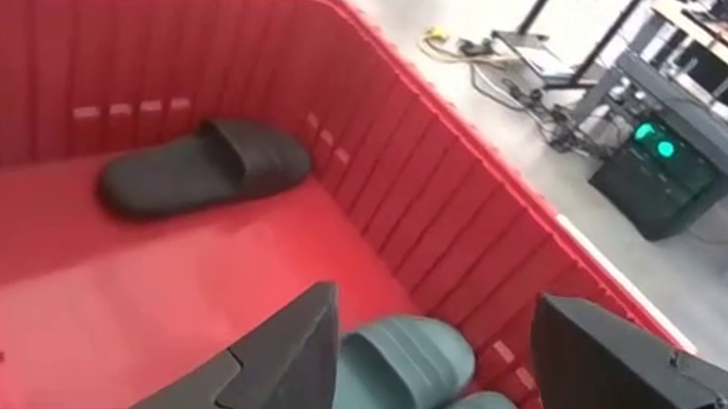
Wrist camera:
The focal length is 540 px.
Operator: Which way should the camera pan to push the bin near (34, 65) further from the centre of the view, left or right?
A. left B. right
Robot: B
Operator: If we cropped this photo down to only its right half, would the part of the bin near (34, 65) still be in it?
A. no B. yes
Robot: A
